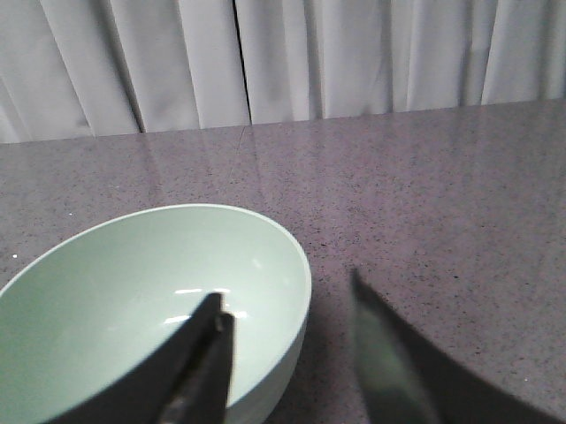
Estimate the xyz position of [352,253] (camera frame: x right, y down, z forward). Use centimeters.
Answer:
(7.1, 5.1, 42.9)

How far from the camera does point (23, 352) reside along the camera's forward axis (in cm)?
27.7

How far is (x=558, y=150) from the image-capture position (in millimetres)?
566

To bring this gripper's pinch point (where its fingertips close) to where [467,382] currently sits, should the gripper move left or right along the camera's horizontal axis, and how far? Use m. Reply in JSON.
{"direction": "right", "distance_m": 0.027}

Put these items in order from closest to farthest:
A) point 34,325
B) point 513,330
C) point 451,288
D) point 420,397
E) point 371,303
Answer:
point 420,397
point 371,303
point 34,325
point 513,330
point 451,288

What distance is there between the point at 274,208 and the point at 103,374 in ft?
0.859

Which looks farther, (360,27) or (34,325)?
(360,27)

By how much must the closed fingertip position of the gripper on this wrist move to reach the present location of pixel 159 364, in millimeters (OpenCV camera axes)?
(-25, -3, -38)

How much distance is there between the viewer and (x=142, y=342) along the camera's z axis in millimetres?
336

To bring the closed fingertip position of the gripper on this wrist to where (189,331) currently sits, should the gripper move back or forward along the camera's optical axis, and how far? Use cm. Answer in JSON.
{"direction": "back", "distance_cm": 2.7}

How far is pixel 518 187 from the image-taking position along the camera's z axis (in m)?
0.499

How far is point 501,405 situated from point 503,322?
1.033 ft

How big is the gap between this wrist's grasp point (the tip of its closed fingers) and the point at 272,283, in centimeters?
20.7

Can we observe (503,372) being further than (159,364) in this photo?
Yes

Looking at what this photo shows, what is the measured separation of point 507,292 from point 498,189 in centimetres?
17.5

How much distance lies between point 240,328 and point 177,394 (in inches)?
10.93

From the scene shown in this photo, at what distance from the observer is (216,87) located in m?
0.727

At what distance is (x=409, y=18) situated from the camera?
66.1cm

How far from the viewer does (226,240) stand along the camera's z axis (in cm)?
34.4

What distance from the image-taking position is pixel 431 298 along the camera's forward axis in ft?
1.207

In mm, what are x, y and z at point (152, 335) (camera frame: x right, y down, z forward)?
(-100, 104, 342)

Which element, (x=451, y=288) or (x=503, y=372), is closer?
(x=503, y=372)

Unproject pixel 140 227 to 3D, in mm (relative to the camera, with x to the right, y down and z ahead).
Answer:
(-111, 20, 345)

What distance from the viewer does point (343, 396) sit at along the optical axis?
29.8 centimetres

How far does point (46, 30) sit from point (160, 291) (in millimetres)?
544

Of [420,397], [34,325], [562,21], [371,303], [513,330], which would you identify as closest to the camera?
[420,397]

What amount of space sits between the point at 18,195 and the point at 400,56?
0.603 meters
